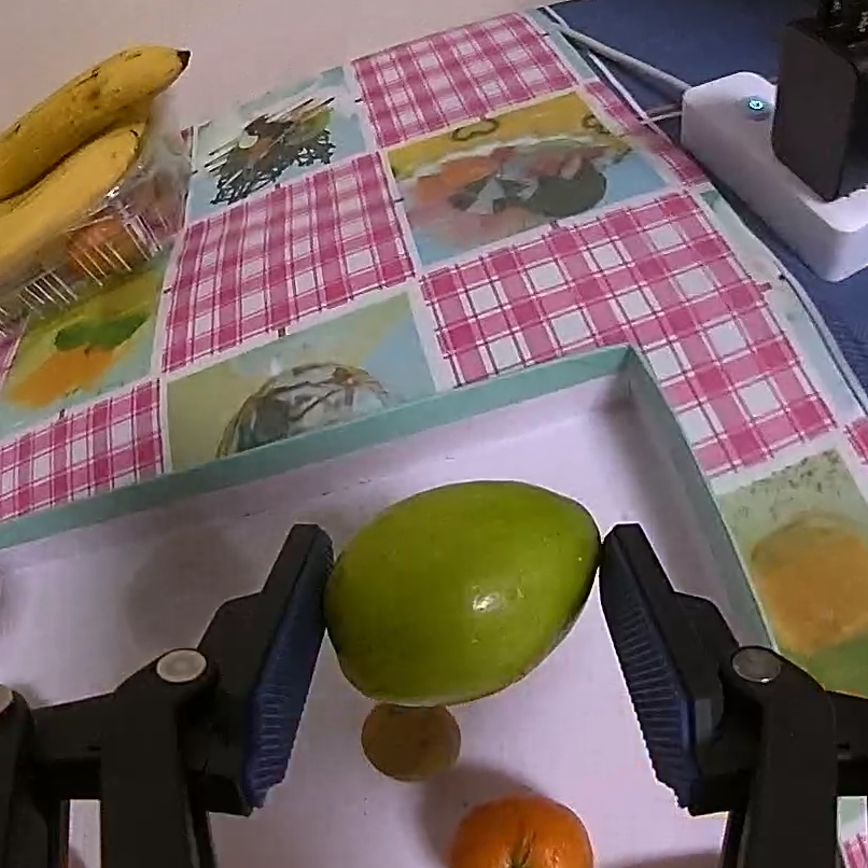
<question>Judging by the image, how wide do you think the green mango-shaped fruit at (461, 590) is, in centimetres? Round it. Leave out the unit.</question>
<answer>5</answer>
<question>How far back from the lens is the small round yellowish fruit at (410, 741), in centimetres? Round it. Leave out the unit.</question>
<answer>16</answer>
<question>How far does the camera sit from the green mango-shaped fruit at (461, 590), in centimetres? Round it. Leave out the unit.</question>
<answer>10</answer>
